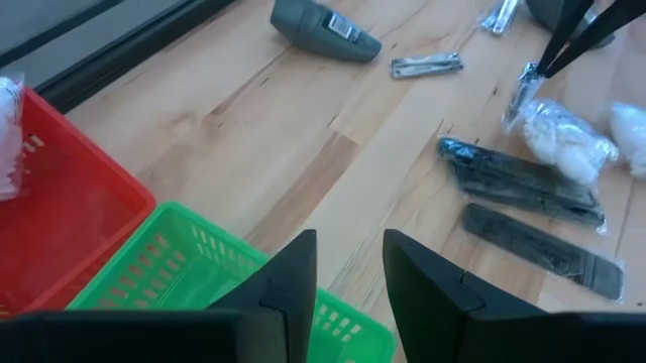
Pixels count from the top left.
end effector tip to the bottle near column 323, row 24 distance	270 millimeters
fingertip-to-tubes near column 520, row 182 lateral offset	157 millimeters to the right
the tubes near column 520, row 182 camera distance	280 millimeters
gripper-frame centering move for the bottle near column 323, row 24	13 millimeters to the left, 93 millimeters up
